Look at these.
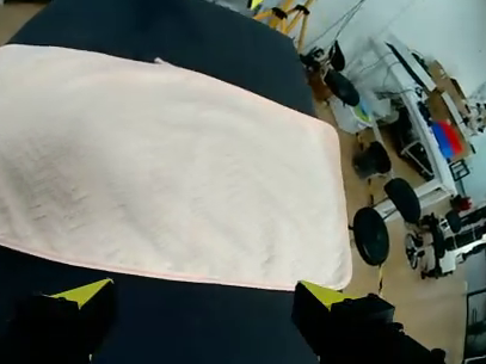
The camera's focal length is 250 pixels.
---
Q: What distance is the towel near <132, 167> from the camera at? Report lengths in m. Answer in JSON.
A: {"estimate_m": 0.299}
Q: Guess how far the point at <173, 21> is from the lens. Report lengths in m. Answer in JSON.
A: {"estimate_m": 0.471}
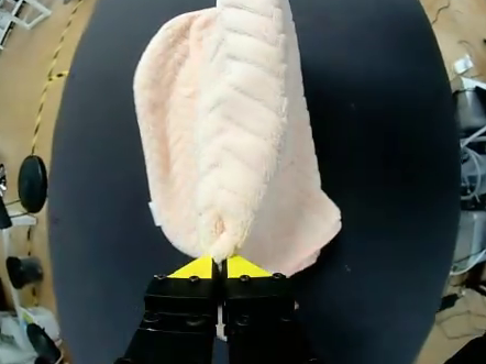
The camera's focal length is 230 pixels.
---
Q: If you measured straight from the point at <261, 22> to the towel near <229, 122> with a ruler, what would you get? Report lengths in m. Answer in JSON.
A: {"estimate_m": 0.061}
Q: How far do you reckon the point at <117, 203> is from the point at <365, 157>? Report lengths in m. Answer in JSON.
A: {"estimate_m": 0.329}
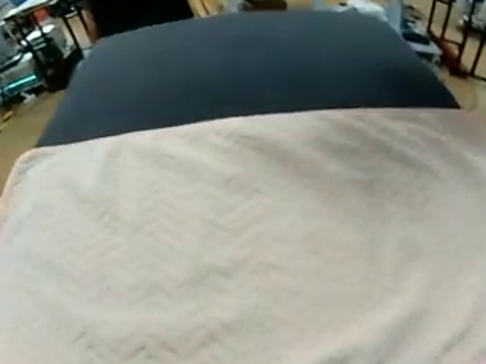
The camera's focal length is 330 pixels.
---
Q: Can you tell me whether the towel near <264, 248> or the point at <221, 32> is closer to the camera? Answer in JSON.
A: {"estimate": "towel near <264, 248>"}
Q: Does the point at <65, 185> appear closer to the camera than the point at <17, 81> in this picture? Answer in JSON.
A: {"estimate": true}
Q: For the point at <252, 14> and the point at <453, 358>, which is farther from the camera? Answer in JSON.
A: {"estimate": "point at <252, 14>"}
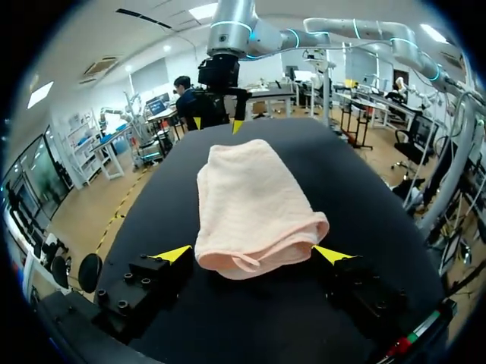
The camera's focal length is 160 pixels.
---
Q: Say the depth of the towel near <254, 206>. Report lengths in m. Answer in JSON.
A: {"estimate_m": 0.259}
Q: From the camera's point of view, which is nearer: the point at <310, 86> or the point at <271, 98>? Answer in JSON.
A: {"estimate": "point at <271, 98>"}
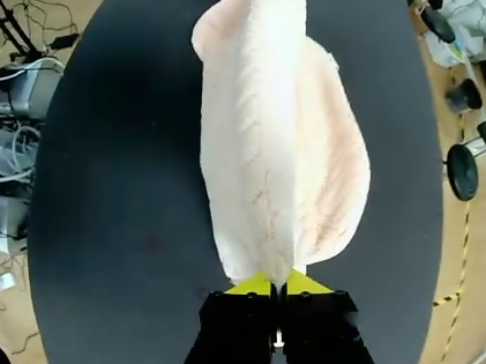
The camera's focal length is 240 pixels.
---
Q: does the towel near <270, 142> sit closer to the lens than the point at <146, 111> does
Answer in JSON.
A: {"estimate": true}
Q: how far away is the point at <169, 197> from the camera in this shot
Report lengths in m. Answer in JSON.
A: {"estimate_m": 0.284}
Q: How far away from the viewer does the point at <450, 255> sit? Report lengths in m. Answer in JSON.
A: {"estimate_m": 1.087}
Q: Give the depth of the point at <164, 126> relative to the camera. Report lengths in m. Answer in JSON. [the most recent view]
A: {"estimate_m": 0.297}
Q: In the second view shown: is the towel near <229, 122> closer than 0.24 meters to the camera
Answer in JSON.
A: {"estimate": true}
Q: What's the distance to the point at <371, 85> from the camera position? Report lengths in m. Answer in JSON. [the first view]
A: {"estimate_m": 2.118}
